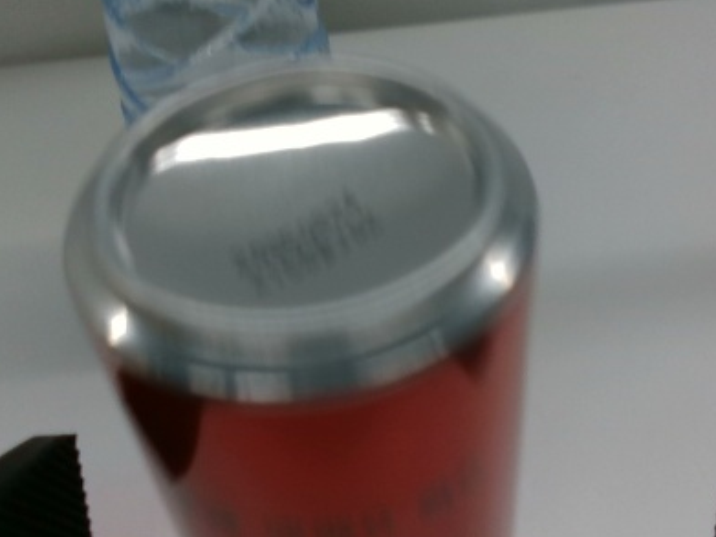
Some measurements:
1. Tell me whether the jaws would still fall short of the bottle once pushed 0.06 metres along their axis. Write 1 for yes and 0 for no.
1
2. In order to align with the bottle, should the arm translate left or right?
left
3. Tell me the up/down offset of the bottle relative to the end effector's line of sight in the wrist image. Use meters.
up: 0.060
